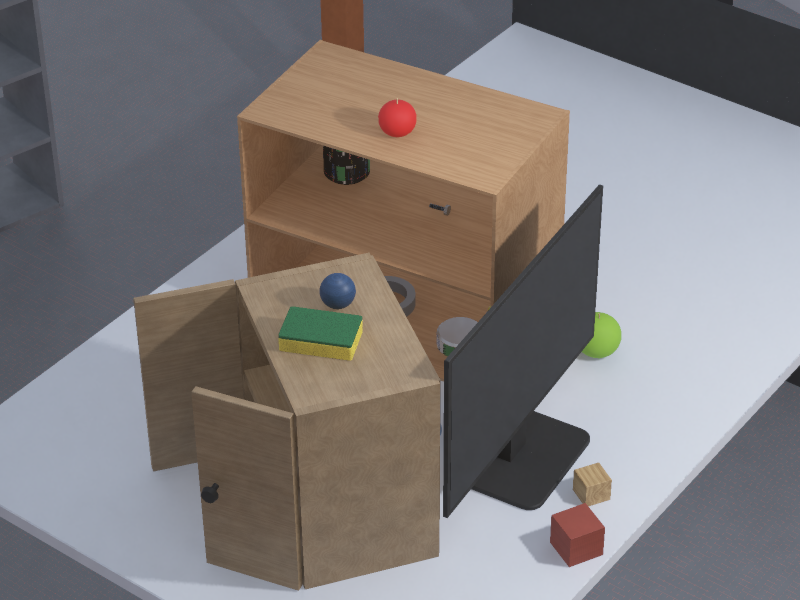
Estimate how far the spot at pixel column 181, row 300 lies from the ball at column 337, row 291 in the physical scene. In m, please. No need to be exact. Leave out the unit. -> 0.3
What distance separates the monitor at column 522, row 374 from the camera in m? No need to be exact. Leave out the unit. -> 3.5
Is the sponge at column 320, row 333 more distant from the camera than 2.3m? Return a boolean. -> True
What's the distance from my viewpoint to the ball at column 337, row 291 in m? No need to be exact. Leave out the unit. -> 3.3
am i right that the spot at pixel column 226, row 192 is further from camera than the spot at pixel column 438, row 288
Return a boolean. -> True
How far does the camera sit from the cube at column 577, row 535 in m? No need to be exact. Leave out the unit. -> 3.4
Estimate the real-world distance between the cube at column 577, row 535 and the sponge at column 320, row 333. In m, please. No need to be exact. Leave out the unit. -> 0.5
